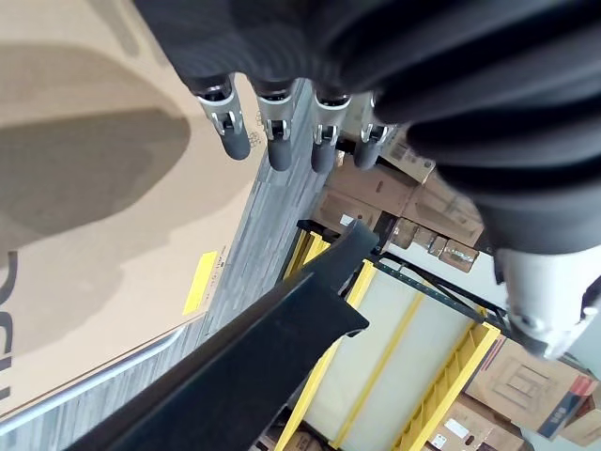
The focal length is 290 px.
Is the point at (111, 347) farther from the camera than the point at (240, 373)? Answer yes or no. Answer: Yes
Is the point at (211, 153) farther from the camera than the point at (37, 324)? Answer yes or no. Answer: Yes
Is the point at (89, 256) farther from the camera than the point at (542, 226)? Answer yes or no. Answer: Yes
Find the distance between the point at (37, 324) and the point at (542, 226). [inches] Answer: 14.6 in
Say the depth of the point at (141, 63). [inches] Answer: 9.0 in
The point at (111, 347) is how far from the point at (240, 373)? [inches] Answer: 13.7 in
